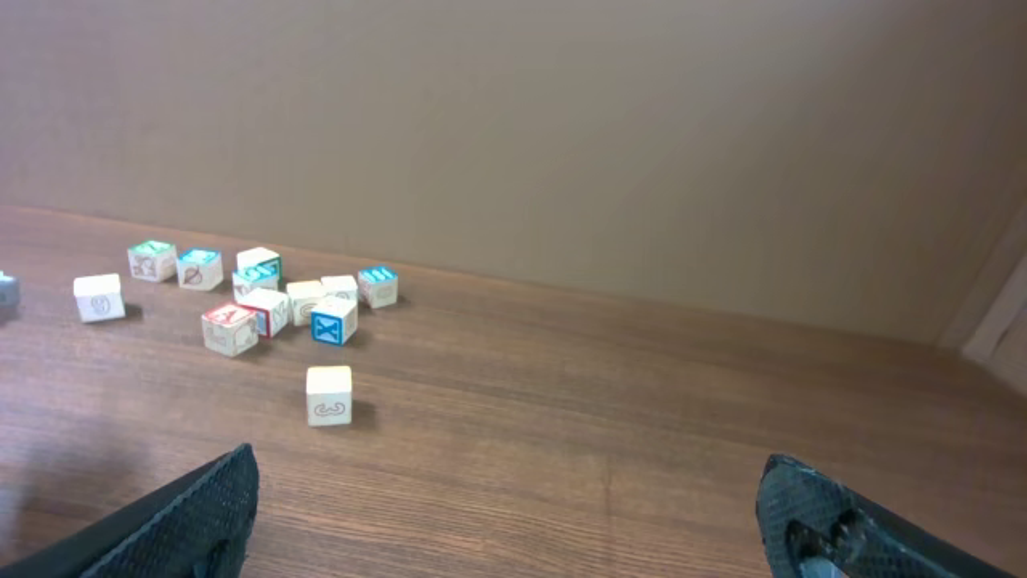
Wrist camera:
1. Which direction, left or right as seen by the camera, moves the white picture cube at pixel column 329, row 379 horizontally farther from the baseball cube at pixel column 151, row 256?
right
2. Which side should I shove the white picture cube at pixel column 329, row 379 from, right or left, so it slides out of the frame across the closer side edge?
right
3. Sweeping upward from the bottom border of the picture, would the baseball cube at pixel column 151, row 256 be reached after the white picture cube at pixel column 329, row 379?
yes
